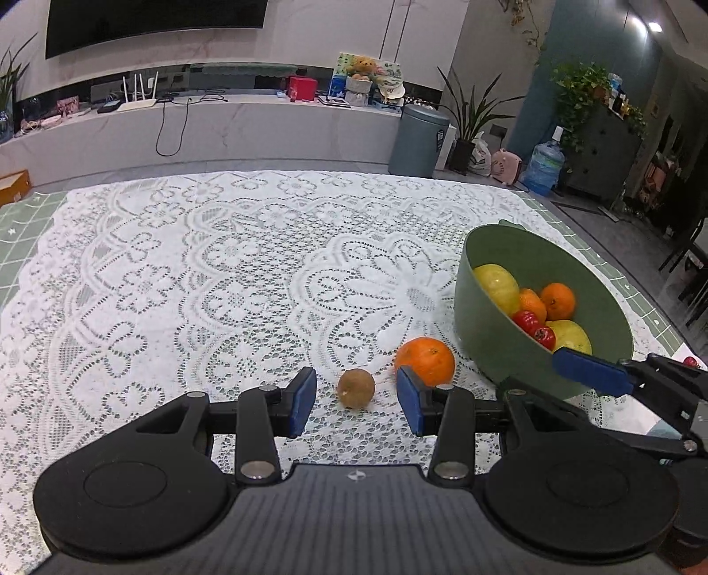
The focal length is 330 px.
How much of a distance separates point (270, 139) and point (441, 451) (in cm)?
168.3

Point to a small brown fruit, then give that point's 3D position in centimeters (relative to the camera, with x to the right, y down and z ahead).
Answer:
(355, 388), at (0.0, 6.4, 22.0)

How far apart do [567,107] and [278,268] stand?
9.367 feet

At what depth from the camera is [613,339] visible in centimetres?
25.6

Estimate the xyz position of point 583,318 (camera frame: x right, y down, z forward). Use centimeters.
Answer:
(25.5, 2.6, 30.6)

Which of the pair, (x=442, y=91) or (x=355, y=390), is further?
(x=442, y=91)

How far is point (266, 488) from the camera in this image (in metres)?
0.054

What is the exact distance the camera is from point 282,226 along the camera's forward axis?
38.3 centimetres

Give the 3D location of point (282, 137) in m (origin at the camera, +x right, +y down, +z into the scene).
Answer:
(-0.368, -0.788, 1.486)

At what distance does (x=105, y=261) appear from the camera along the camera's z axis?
27.8 centimetres

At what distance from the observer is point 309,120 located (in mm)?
1474

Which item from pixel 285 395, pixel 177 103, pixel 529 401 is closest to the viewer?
pixel 529 401

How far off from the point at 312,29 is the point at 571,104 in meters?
2.062

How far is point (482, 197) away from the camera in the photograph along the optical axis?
0.606 metres

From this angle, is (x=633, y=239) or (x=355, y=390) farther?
(x=633, y=239)

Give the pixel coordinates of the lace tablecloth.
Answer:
[221, 274]

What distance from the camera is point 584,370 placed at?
0.503ft

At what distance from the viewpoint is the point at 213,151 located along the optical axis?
1.403m

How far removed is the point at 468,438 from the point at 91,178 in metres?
1.829
